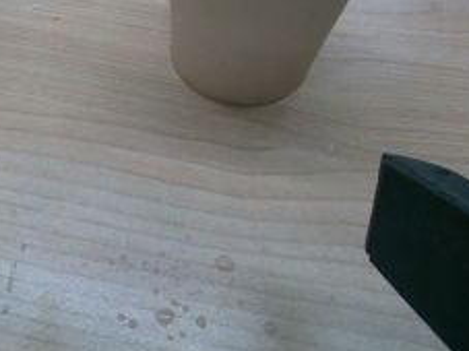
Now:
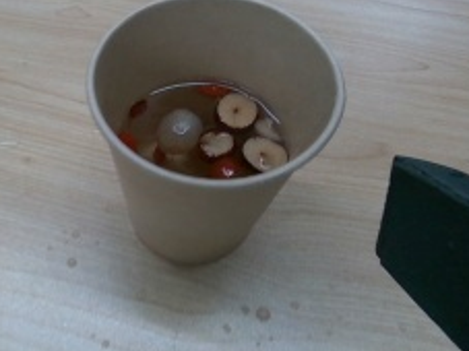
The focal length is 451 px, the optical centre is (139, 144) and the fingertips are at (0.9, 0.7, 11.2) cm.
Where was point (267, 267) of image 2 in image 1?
[330, 107]
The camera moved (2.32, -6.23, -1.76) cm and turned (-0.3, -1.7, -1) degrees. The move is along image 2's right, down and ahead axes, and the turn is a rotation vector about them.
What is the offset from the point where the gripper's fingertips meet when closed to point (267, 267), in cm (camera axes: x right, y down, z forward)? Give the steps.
Match in image 1: (330, 107)
Lens distortion: small
Without the rotation = (330, 107) rotated by (0.3, 1.7, 1) degrees = (347, 108)
Disparity in y = 108 - 267 = -159 px
Pixels from centre = 108 - 144 = -36 px
Depth = (focal length × move down - pixels from centre × move ahead) / disparity = (451 × (-6.23) - (-36) × (-1.76)) / (-159) = (-2809.73 - 63.36) / (-159) = -2873.09 / (-159) = 18.1 cm
Right of the camera = (x - centre x) × depth / focal length = (267 - 139) × 18.1 / 451 = 5.1 cm
Down from the camera = (y - centre y) × depth / focal length = (267 - 144) × 18.1 / 451 = 4.9 cm
Offset = (right, down, depth) - fingertips = (5.1, 4.9, 18.1) - (0.9, 0.7, 11.2) = (4.2, 4.2, 6.9) cm
Between the fingers? no
